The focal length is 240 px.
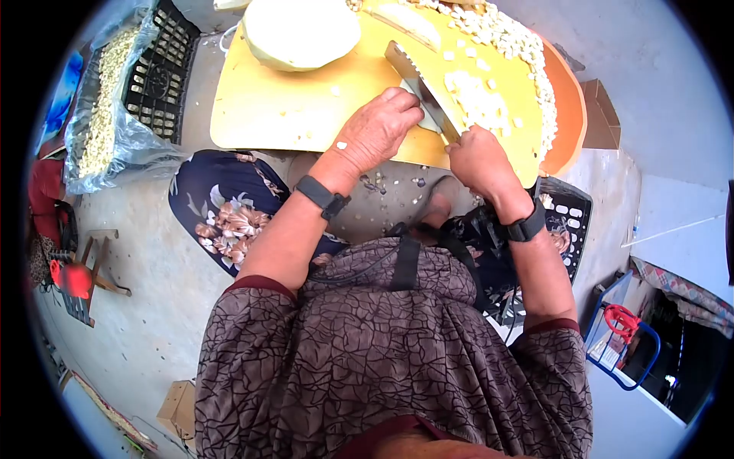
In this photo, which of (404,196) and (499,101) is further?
(404,196)

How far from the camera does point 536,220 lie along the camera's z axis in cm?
21.7

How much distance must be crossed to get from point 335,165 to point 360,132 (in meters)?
0.05

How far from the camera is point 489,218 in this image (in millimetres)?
276

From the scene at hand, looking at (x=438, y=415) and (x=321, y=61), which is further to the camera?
(x=321, y=61)

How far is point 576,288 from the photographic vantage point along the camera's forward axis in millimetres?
1120

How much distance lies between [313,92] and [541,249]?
0.36 meters

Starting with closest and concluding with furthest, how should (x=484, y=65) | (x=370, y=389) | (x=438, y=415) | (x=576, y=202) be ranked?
(x=438, y=415), (x=370, y=389), (x=484, y=65), (x=576, y=202)

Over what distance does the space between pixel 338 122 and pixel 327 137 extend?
0.03m

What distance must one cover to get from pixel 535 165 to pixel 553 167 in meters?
0.42

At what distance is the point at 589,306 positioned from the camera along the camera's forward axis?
1221mm

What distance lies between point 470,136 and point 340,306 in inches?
9.41

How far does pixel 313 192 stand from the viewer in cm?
26.1

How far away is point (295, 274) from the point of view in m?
0.27

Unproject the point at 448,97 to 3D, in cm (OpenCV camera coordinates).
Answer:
(10.0, -22.0, 32.3)

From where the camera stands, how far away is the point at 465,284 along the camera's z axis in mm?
331

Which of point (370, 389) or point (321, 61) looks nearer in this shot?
point (370, 389)

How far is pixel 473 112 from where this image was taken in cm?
33.4

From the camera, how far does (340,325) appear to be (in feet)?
0.71

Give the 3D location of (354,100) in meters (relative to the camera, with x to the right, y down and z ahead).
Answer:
(-0.046, -0.190, 0.295)

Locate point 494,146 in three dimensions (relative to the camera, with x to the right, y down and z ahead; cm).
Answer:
(12.4, -10.1, 23.6)

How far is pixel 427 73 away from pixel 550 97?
0.55 metres

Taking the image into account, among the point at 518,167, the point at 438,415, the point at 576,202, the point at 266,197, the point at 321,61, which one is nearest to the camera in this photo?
the point at 438,415
